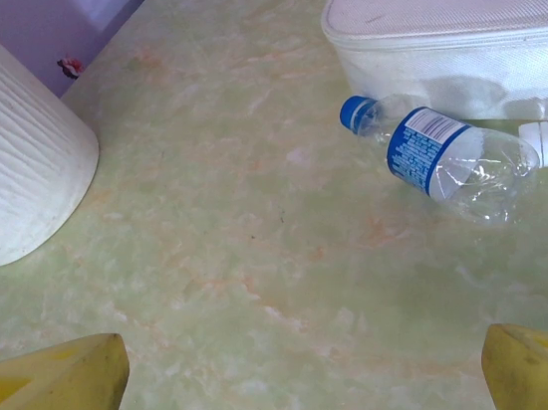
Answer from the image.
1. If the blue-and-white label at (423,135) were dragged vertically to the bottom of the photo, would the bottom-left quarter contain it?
no
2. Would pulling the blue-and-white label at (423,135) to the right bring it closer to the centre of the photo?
no
